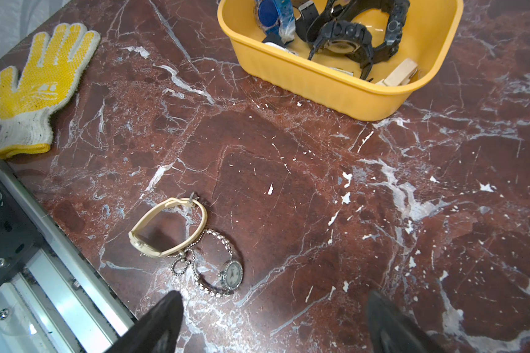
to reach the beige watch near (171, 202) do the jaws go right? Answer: no
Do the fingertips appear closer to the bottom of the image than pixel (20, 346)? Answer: no
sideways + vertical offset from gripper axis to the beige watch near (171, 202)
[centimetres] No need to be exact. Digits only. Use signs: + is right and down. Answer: (-11, 3)
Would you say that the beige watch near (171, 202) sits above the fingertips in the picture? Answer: yes
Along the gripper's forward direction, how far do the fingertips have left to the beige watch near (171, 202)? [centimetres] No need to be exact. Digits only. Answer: 13
